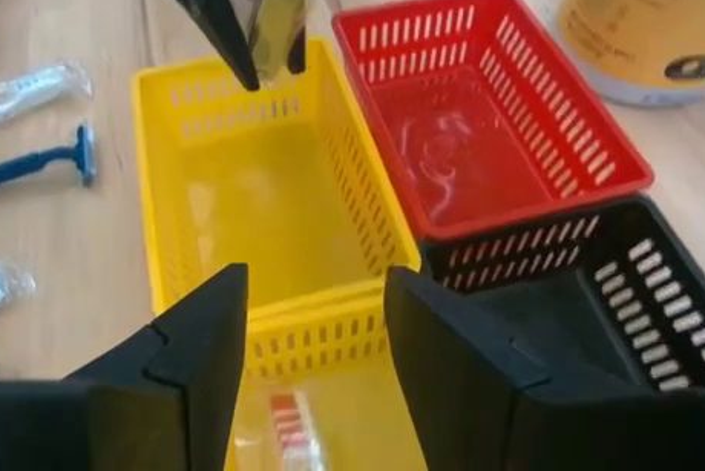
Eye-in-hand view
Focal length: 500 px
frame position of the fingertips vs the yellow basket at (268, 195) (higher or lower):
lower
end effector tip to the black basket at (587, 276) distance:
20.7 centimeters
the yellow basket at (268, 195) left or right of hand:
left
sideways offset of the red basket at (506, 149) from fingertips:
12.7 centimeters right
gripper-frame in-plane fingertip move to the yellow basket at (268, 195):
1.8 centimeters left, 4.6 centimeters down
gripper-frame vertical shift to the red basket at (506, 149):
2.3 centimeters down
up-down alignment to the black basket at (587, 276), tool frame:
7.1 centimeters down
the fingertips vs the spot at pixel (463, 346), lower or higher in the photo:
higher
